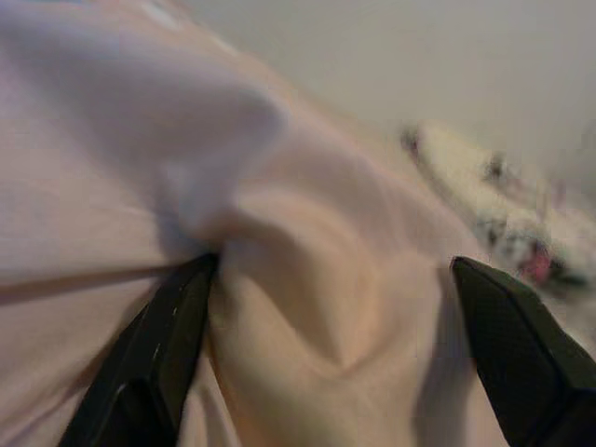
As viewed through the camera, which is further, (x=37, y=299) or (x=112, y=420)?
(x=37, y=299)

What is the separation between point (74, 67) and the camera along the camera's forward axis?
9.0 centimetres

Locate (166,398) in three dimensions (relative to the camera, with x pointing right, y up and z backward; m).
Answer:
(-0.024, -0.033, -0.070)

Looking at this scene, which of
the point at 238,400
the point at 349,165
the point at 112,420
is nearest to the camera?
the point at 112,420

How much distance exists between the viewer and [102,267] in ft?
0.292

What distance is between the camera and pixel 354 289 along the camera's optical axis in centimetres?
9.8

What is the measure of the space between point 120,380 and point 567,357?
0.263 ft

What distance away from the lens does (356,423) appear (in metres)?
0.077

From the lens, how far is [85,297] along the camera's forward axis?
87 millimetres

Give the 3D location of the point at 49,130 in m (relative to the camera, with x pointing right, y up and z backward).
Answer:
(-0.058, 0.021, -0.088)

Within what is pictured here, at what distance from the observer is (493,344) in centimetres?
8.9

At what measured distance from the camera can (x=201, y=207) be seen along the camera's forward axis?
96mm

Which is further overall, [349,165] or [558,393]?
[349,165]

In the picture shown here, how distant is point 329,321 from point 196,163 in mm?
52

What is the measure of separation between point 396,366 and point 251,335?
0.116 ft

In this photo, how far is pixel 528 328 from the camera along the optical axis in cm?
7.7

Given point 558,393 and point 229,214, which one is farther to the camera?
point 229,214

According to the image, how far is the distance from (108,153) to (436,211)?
0.100 metres

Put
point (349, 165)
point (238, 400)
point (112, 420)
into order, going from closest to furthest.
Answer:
point (112, 420) < point (238, 400) < point (349, 165)

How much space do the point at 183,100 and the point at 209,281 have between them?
1.82 inches

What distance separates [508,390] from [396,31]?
37.64 inches

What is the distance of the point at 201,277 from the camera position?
9.3 cm

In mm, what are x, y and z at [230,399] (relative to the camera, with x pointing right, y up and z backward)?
(-15, -40, -84)
